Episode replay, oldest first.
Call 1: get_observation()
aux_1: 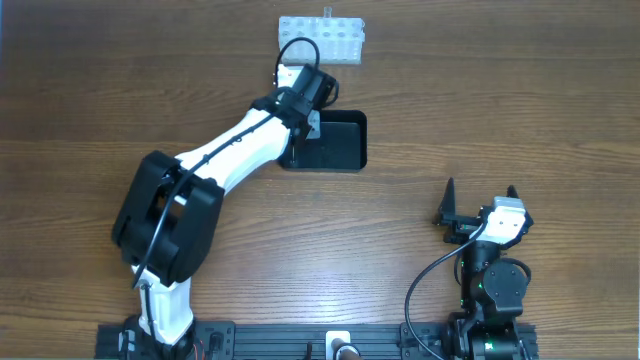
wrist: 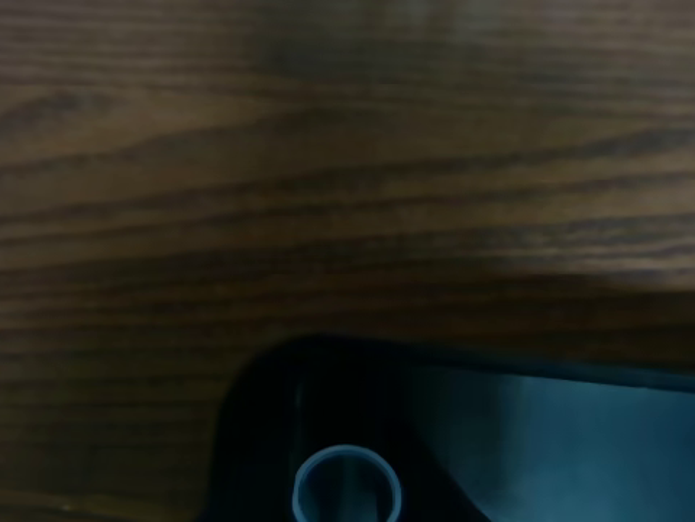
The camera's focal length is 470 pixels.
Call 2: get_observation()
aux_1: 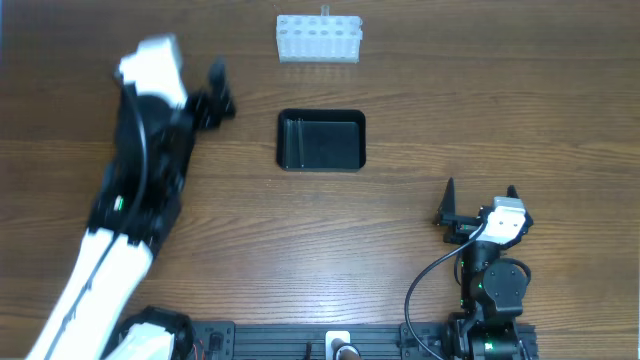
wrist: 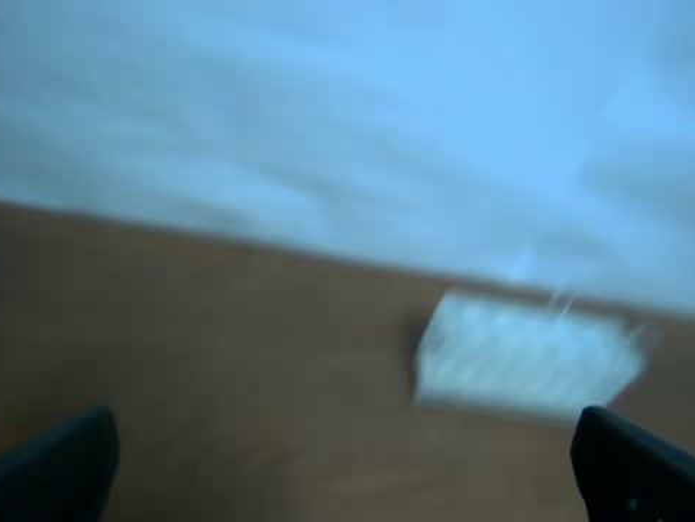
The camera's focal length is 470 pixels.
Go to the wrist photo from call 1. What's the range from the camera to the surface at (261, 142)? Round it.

roughly 15 cm

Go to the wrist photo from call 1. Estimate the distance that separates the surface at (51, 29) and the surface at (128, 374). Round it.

roughly 12 cm

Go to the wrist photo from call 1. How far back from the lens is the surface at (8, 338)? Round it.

roughly 14 cm

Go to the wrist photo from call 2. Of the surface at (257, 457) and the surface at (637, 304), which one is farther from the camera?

the surface at (637, 304)

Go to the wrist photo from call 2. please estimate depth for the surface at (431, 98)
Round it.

roughly 45 cm

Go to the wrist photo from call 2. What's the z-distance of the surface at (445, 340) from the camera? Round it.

roughly 41 cm

